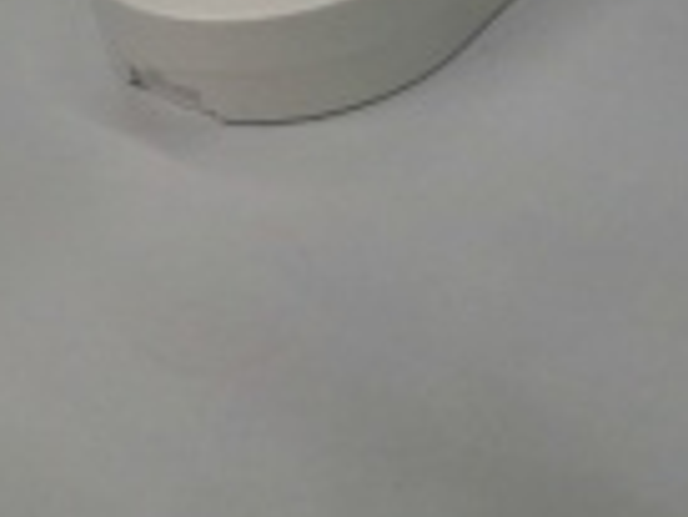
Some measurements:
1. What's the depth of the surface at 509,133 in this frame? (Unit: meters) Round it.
About 0.24 meters.
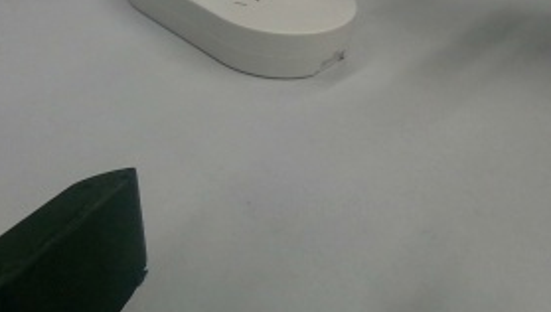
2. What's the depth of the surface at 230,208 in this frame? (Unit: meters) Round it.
About 0.19 meters.
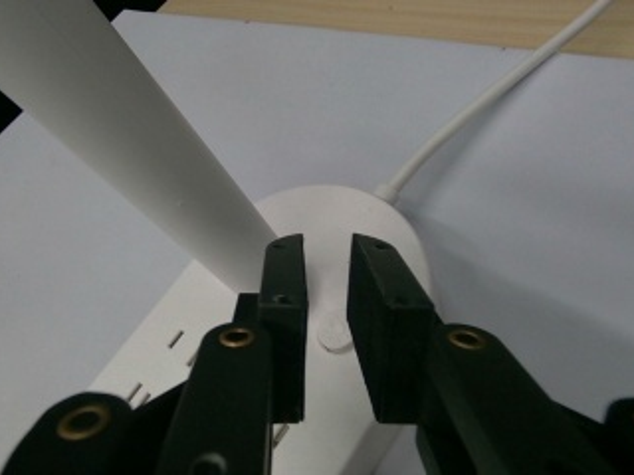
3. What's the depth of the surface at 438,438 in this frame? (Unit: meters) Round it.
About 0.07 meters.
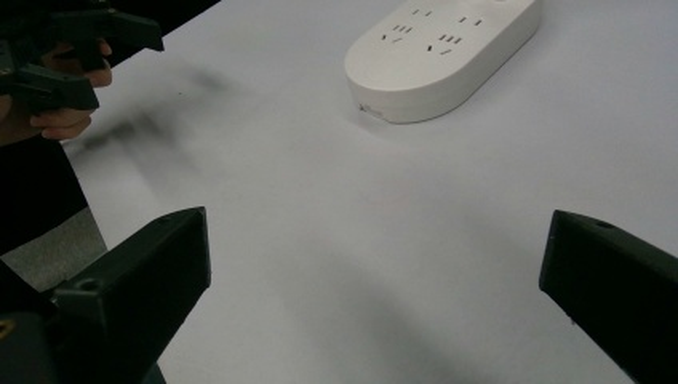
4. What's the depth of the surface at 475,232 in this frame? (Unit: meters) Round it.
About 0.18 meters.
